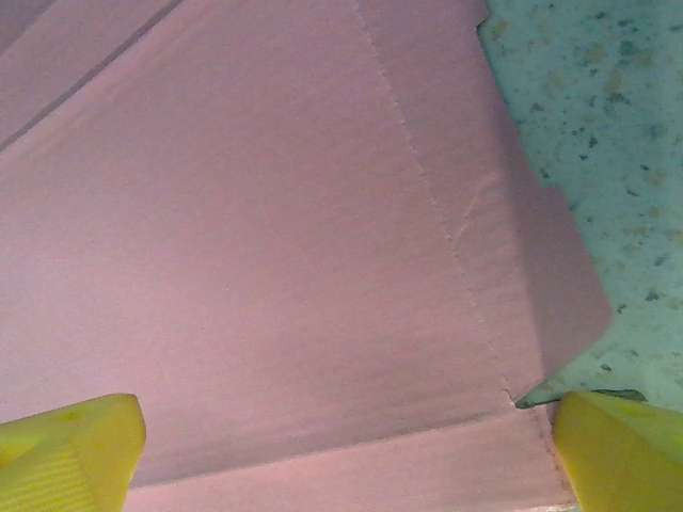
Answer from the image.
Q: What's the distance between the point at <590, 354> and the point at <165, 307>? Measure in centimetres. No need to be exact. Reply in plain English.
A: The real-world distance between the point at <590, 354> and the point at <165, 307> is approximately 12 centimetres.
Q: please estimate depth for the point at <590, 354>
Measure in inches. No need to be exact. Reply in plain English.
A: From the lens, the point at <590, 354> is about 4 inches away.
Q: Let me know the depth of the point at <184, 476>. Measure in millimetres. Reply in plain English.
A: The range from the camera to the point at <184, 476> is 136 millimetres.
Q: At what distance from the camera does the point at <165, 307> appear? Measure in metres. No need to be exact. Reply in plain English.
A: Looking through the camera, the point at <165, 307> is about 0.13 metres away.
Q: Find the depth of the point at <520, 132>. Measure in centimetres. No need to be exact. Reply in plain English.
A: Measured from the camera, the point at <520, 132> is 9 centimetres away.
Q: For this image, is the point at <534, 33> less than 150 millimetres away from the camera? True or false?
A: true
